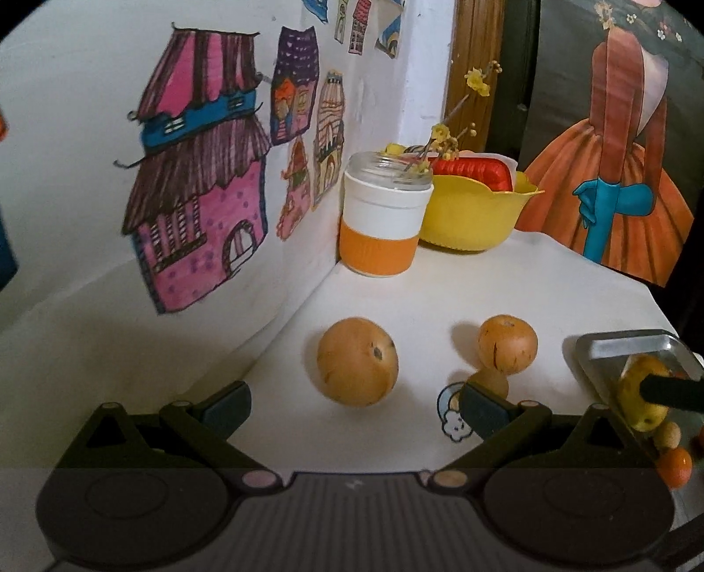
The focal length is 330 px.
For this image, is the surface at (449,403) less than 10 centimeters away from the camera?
No
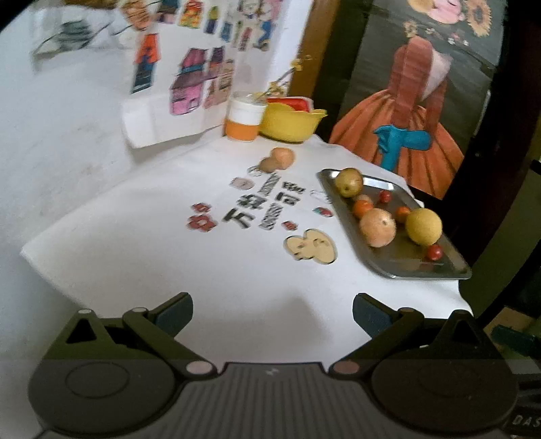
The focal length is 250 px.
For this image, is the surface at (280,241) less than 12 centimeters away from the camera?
No
